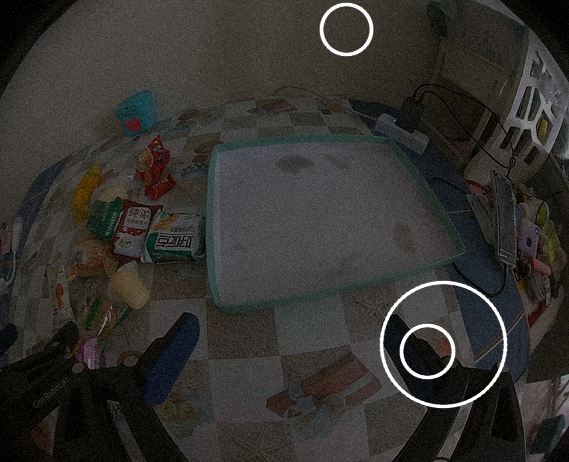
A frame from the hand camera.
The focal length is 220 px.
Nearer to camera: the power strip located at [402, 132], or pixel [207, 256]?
pixel [207, 256]
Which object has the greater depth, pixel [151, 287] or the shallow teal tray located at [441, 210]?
shallow teal tray located at [441, 210]
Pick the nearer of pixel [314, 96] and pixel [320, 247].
pixel [320, 247]
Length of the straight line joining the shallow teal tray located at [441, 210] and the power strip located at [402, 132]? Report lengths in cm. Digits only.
20.9
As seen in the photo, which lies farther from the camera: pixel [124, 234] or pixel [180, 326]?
pixel [124, 234]
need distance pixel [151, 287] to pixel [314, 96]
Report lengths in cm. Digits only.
50.8
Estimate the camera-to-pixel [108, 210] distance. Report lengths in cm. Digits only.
18.1
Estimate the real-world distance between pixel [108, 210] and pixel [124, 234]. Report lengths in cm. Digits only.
3.6
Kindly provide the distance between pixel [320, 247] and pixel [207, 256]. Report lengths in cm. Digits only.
11.8
